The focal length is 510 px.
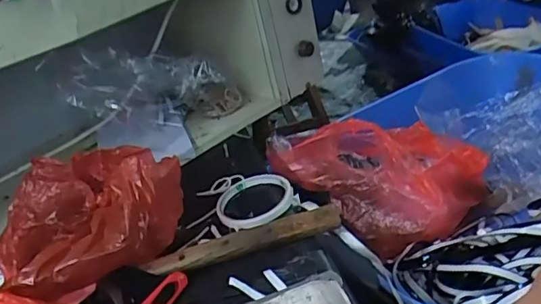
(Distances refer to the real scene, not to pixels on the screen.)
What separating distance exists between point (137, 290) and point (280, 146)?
340mm

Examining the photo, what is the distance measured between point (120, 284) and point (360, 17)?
2571 millimetres

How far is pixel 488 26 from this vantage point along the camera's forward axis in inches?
75.55

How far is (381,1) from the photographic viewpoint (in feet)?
7.526

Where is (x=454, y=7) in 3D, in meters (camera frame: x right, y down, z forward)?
(0.712, -0.560, 1.988)

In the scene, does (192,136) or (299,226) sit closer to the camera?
(299,226)

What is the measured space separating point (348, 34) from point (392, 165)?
2.090m

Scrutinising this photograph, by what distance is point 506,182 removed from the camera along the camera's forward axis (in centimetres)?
82.5

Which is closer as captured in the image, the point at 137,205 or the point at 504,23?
the point at 137,205

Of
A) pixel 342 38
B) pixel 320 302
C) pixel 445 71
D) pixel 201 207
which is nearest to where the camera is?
pixel 320 302

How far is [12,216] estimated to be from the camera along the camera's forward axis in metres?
0.566

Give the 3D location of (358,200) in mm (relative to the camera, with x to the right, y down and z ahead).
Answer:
(119, 66, 693)

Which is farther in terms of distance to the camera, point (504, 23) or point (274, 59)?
point (504, 23)

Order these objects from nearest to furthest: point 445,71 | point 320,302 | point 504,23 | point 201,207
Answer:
point 320,302 < point 201,207 < point 445,71 < point 504,23

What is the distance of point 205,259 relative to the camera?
485 millimetres

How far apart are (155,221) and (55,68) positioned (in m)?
0.311

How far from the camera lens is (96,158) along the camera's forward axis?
0.578 meters

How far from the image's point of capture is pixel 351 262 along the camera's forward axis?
52.5cm

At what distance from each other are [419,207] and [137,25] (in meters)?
0.439

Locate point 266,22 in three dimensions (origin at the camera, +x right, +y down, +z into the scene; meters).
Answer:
(-0.005, -0.168, 0.667)

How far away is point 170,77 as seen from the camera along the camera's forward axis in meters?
0.744

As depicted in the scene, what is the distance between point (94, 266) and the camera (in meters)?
0.445

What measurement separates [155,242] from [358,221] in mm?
308
